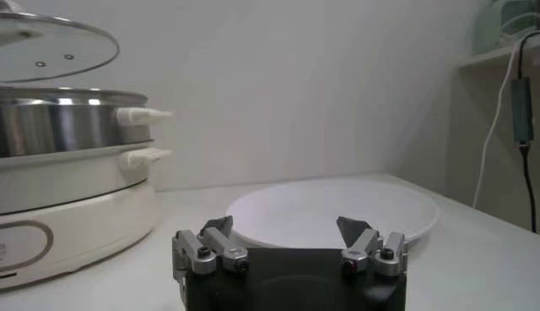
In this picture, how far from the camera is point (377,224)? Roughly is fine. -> Around 381 millimeters
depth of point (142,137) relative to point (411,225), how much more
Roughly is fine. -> Around 59 millimeters
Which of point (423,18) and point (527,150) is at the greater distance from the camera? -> Point (423,18)
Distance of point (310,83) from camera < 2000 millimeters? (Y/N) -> Y
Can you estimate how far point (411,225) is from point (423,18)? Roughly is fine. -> Around 544 millimeters
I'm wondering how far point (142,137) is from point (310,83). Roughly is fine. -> Around 403 millimeters
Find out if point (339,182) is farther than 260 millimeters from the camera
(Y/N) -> Y
